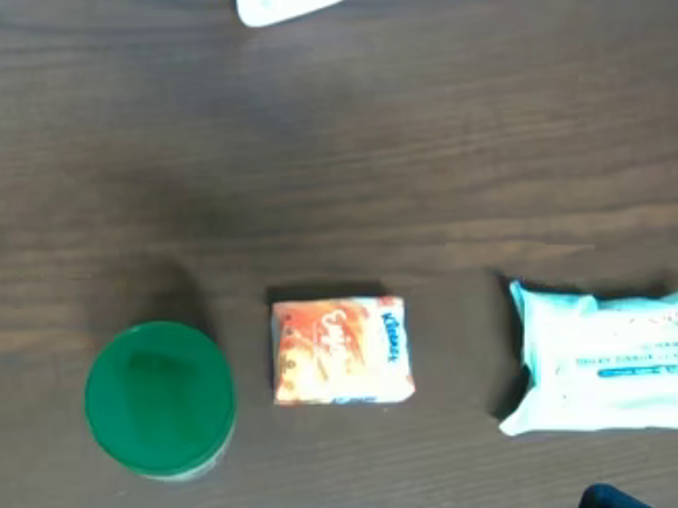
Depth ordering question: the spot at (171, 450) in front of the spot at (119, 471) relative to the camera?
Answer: yes
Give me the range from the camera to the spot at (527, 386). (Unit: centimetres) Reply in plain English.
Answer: I'd estimate 39.3 cm.
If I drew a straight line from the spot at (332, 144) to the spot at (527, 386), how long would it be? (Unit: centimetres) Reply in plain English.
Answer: About 18.5 cm apart.
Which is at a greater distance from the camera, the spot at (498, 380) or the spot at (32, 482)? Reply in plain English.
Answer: The spot at (498, 380) is more distant.
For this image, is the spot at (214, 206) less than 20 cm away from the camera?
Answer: no
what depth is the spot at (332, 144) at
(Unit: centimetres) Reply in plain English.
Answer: The spot at (332, 144) sits about 43.1 cm away.
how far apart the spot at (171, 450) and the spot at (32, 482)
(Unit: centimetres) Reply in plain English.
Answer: 11.4 cm or so.
